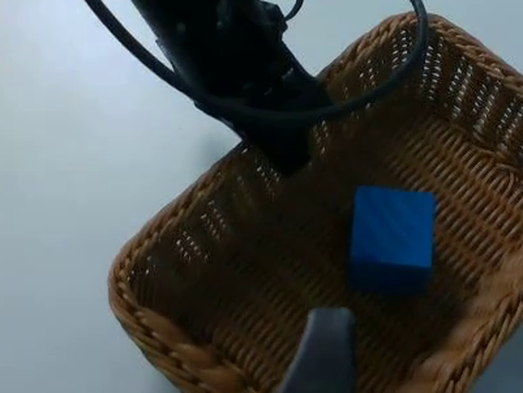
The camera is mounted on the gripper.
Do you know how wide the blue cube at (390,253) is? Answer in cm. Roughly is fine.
5 cm
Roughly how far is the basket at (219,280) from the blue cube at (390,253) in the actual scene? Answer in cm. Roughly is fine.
12 cm
